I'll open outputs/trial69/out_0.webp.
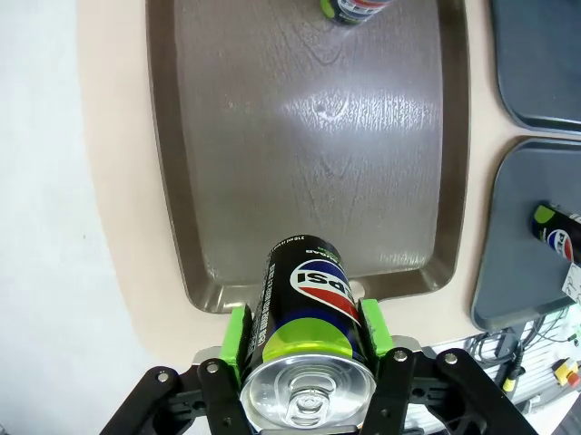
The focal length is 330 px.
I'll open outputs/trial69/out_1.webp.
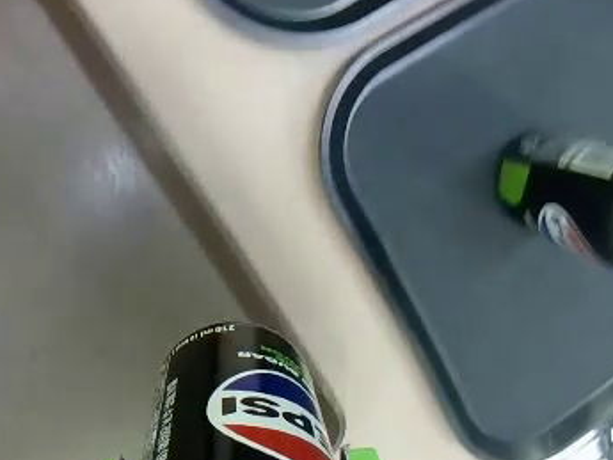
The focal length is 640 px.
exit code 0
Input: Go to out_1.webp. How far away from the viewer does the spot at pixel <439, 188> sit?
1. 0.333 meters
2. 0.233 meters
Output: 1. 0.333 meters
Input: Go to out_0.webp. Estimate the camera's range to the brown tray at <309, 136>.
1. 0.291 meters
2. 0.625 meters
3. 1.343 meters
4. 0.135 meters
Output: 1. 0.291 meters
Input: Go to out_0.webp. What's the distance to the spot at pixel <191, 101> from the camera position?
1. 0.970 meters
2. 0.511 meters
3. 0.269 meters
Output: 3. 0.269 meters
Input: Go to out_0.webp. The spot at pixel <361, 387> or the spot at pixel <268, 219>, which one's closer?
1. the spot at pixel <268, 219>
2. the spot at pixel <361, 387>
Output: 2. the spot at pixel <361, 387>
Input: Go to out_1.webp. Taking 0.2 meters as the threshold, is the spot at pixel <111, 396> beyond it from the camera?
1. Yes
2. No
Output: 1. Yes
